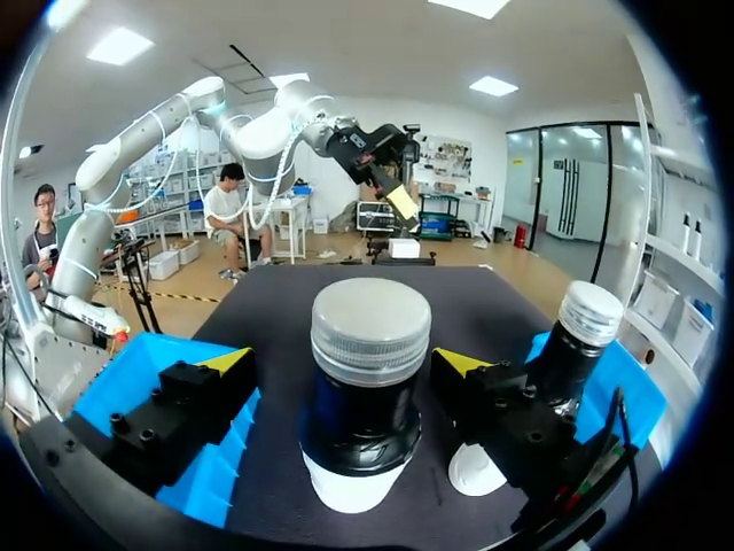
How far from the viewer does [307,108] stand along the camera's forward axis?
1.157 ft

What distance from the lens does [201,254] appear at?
299.3 cm

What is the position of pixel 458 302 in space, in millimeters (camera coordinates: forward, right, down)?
(468, 219, 72)

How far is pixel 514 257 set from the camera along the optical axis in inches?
119.03

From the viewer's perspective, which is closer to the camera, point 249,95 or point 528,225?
point 249,95

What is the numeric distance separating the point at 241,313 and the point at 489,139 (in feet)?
16.509

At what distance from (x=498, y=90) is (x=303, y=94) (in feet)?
12.130

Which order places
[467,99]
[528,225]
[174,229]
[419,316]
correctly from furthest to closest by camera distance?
[174,229]
[528,225]
[467,99]
[419,316]

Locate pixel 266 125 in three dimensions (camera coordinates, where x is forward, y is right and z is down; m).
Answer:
(0.359, -0.154, -0.253)

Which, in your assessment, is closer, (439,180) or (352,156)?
(352,156)

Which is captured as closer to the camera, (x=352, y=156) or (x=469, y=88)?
(x=352, y=156)

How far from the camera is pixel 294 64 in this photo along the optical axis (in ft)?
7.457

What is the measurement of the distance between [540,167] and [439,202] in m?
2.041

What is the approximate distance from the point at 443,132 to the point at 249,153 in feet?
14.520

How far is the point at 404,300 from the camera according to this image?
0.079 metres

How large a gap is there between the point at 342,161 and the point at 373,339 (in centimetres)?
33.9

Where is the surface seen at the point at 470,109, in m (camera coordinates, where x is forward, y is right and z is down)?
(3.484, 2.238, -3.008)

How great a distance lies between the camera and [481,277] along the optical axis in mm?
588

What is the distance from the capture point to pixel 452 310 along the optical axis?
441 millimetres

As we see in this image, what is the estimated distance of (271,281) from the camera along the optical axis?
536mm

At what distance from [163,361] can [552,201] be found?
4476mm

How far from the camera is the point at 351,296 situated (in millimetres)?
81

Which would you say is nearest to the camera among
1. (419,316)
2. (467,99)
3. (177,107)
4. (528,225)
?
(419,316)
